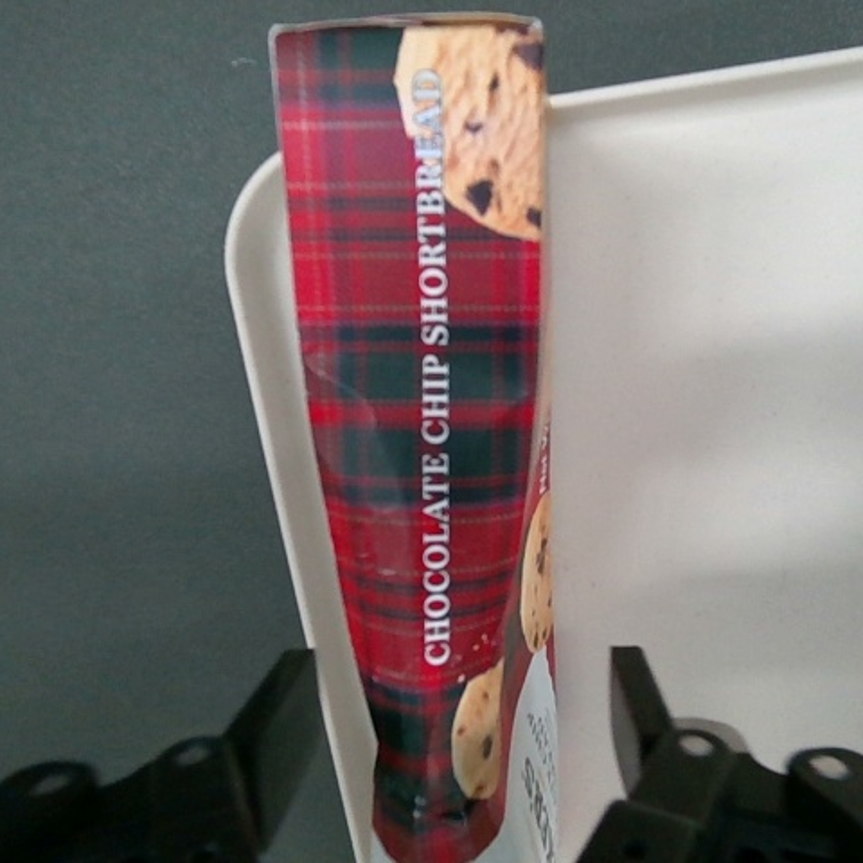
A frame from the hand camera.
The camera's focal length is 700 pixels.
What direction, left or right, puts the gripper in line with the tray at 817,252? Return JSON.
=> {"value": "right"}
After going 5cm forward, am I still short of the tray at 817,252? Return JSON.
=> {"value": false}
